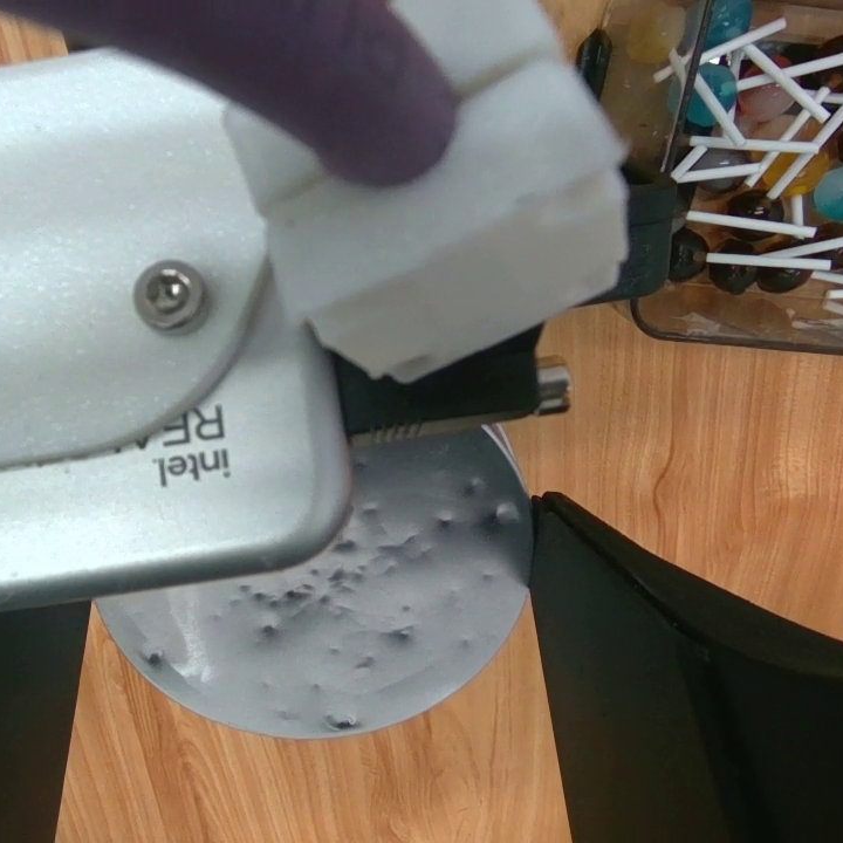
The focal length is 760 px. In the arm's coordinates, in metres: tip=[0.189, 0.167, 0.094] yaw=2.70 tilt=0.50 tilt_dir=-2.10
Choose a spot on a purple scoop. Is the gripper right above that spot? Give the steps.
Purple scoop: pixel (323, 62)
Going straight down, the gripper lands at: (309, 372)
Gap right in the image ≈ -0.002 m
Gap up in the image ≈ 0.073 m
Image right, in the arm's axes = (cos(yaw), sin(yaw)) = (cos(2.70), sin(2.70)) = (-0.904, 0.427)
Image up, in the arm's axes = (-sin(yaw), cos(yaw)) = (-0.427, -0.904)
Move = gap right × image right + gap up × image up = -0.002 × (-0.904, 0.427) + 0.073 × (-0.427, -0.904) = (-0.029, -0.067) m
Target = tip + move = (0.189, 0.167) + (-0.029, -0.067) = (0.160, 0.100) m
Length of the move = √((-0.029)² + (-0.067)²) = 0.073 m
Lined up (within 0.02 m)? 0.073 ≥ 0.02, so no
